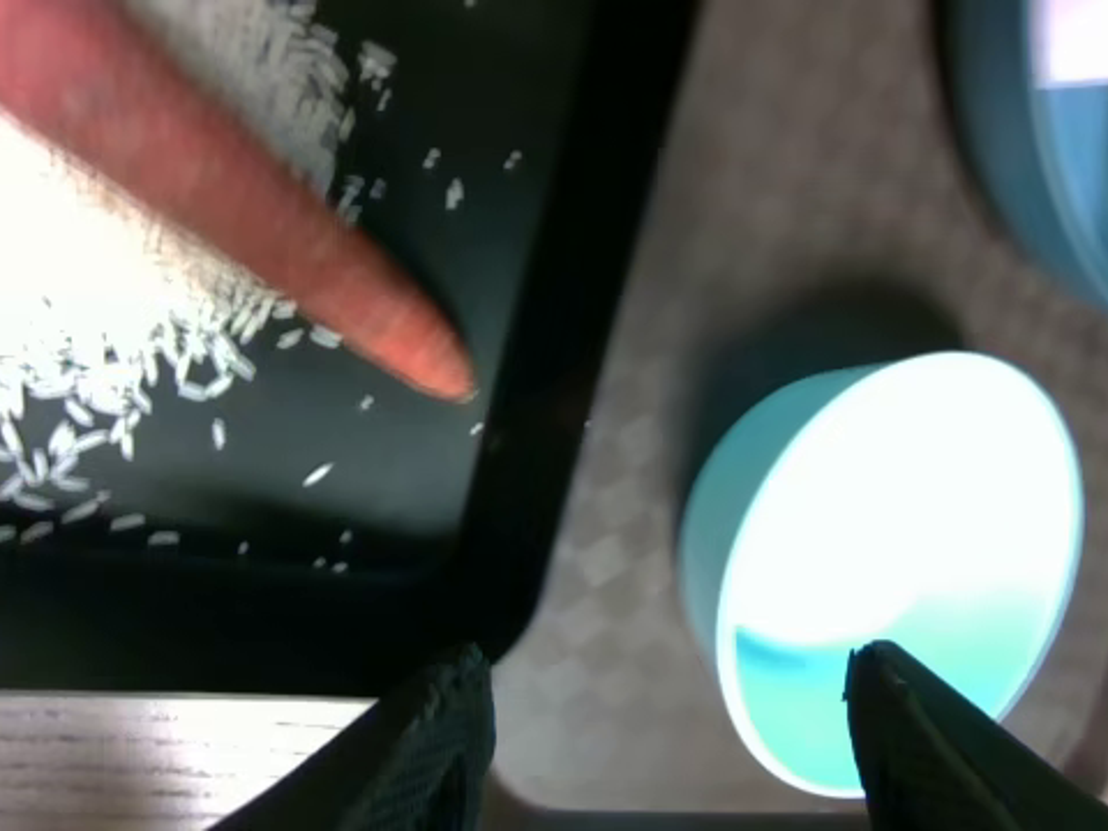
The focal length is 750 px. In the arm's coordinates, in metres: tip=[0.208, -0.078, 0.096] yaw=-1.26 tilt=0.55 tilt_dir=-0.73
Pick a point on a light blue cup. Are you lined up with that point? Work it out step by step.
Light blue cup: pixel (885, 508)
Where the gripper would land: (468, 485)
Error right in the image: about 0.133 m
Error up in the image: about -0.023 m
Image right, in the arm's axes = (cos(yaw), sin(yaw)) = (cos(-1.26), sin(-1.26)) = (0.306, -0.952)
Image up, in the arm's axes = (-sin(yaw), cos(yaw)) = (0.952, 0.306)
Move = error right * image right + error up * image up = 0.133 * (0.306, -0.952) + (-0.023) * (0.952, 0.306) = (0.019, -0.134) m
Target = tip + move = (0.208, -0.078) + (0.019, -0.134) = (0.227, -0.212) m
Length of the move = sqrt(0.019^2 + (-0.134)^2) = 0.135 m
Lined up (within 0.02 m)? 0.135 >= 0.02, so no
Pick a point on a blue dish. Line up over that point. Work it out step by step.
Blue dish: pixel (1060, 218)
Where the gripper would land: (468, 485)
Error right in the image: about 0.144 m
Error up in the image: about 0.067 m
Image right, in the arm's axes = (cos(yaw), sin(yaw)) = (cos(-1.26), sin(-1.26)) = (0.306, -0.952)
Image up, in the arm's axes = (-sin(yaw), cos(yaw)) = (0.952, 0.306)
Move = error right * image right + error up * image up = 0.144 * (0.306, -0.952) + 0.067 * (0.952, 0.306) = (0.108, -0.117) m
Target = tip + move = (0.208, -0.078) + (0.108, -0.117) = (0.316, -0.195) m
Length of the move = sqrt(0.108^2 + (-0.117)^2) = 0.159 m
Already lined up (within 0.02 m)? 0.159 >= 0.02, so no
